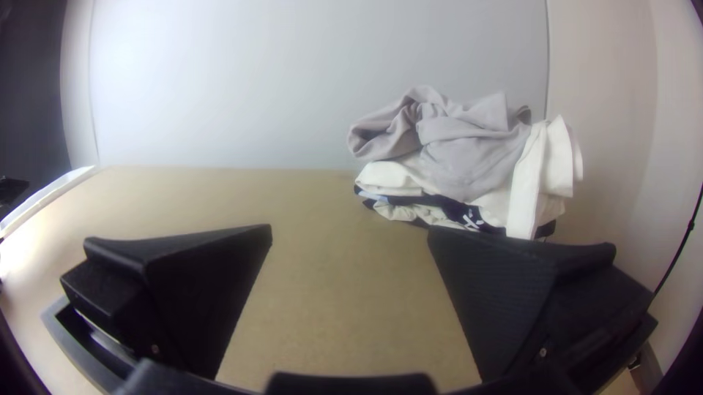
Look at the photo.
1. Between the spot at pixel column 285, row 237 and the spot at pixel column 346, row 20, which is nearer the lens?
spot at pixel column 285, row 237
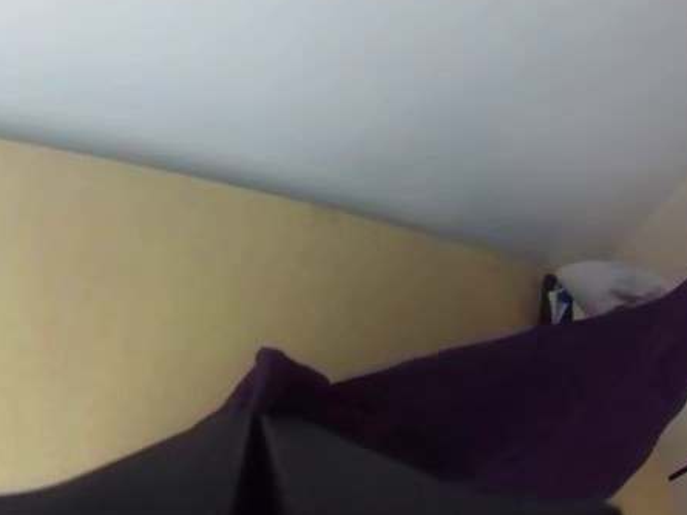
2. Between the spot at pixel column 60, row 158 and the spot at pixel column 592, row 301, which is nearer the lens?
spot at pixel column 60, row 158
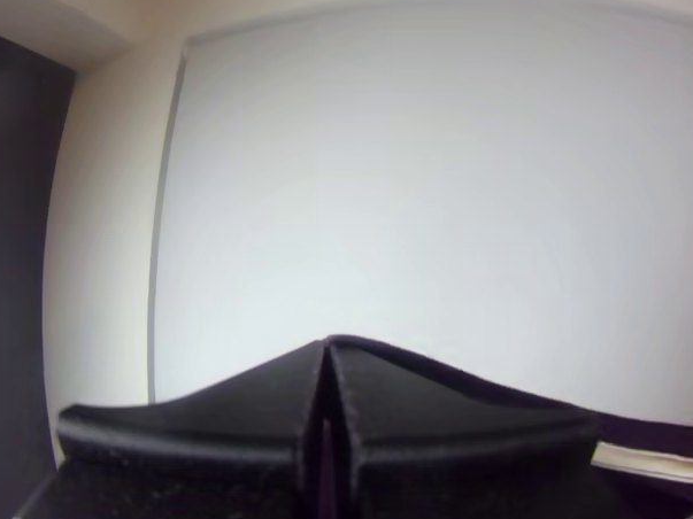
3. Between the spot at pixel column 593, row 371 and the spot at pixel column 207, row 333, which is nearer the lens?
spot at pixel column 593, row 371
